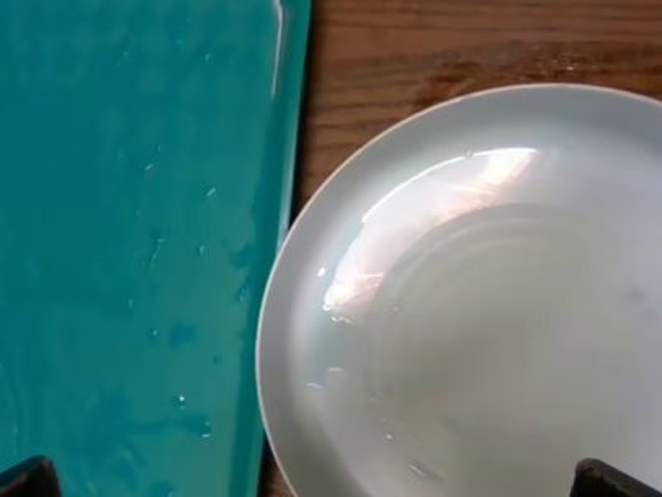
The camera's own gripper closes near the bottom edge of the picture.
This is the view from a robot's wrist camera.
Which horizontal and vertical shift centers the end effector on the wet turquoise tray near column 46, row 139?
Left 12.3 cm and up 3.4 cm
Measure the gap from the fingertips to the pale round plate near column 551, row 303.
13.2 cm
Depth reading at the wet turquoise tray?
24.3 cm
